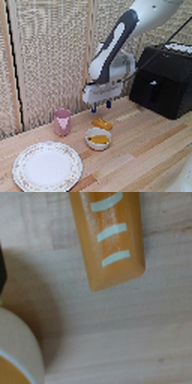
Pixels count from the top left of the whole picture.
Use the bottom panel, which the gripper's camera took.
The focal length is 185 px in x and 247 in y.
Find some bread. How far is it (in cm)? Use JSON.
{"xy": [111, 237], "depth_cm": 12.5}
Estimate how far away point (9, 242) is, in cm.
14.9
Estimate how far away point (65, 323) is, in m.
0.182
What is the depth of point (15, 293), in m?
0.167
